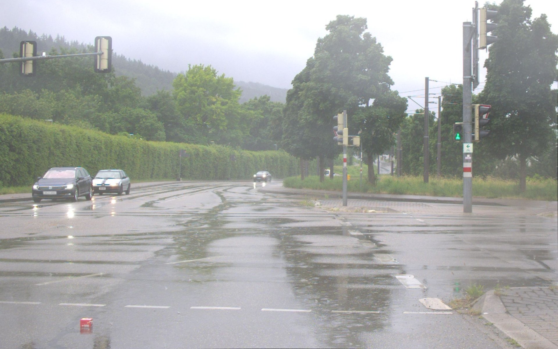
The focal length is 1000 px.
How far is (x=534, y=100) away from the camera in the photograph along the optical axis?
1767 inches

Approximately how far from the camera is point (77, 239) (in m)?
19.2

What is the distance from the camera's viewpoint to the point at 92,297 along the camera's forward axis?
36.0 feet

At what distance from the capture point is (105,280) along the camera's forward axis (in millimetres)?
12644

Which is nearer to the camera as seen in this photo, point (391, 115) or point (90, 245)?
point (90, 245)

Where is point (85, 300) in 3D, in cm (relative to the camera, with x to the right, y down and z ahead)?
(-204, 138, 1064)

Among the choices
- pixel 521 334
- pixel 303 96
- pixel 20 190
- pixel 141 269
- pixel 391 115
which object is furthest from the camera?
pixel 303 96

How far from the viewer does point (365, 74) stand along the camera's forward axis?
52187mm

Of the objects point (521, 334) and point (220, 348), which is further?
point (521, 334)

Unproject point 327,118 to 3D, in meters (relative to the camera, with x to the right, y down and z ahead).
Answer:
(2.68, -2.77, 52.90)

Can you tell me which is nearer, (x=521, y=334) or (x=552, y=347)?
(x=552, y=347)

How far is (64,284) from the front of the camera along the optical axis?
40.0 ft

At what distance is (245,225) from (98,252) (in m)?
7.55

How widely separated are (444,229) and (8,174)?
34.4 m

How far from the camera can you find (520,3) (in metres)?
45.3

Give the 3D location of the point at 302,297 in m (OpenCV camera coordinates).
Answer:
(0.28, 1.38, 10.88)

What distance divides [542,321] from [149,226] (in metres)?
14.8

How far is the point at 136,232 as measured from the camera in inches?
835

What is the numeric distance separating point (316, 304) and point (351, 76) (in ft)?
141

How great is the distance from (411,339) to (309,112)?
4601cm

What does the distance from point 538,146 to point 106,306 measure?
123 ft

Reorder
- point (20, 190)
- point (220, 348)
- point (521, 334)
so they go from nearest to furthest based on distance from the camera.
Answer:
point (220, 348) < point (521, 334) < point (20, 190)

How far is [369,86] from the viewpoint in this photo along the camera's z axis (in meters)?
52.4
